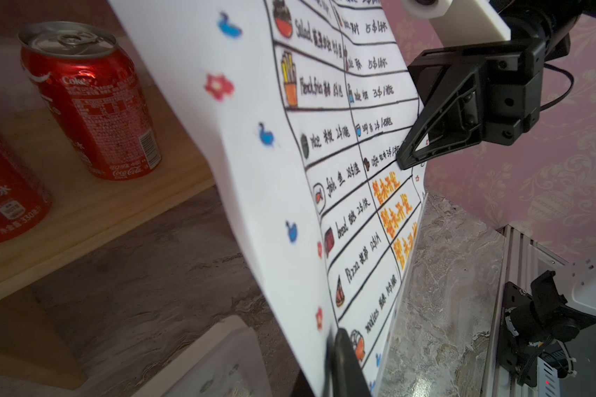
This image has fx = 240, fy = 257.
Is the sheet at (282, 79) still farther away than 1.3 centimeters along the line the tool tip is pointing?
Yes.
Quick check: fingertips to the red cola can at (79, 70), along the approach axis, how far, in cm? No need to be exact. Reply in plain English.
13 centimeters more.
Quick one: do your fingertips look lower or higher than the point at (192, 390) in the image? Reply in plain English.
The fingertips are higher in the image.
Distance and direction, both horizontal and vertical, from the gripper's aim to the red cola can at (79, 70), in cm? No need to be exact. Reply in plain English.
18 centimeters left and 9 centimeters up, then it's aligned.
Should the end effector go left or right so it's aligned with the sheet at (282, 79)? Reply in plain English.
Left, that's it.
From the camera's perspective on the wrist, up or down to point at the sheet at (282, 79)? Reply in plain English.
Move up in the image.
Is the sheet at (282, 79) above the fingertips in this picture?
Yes.
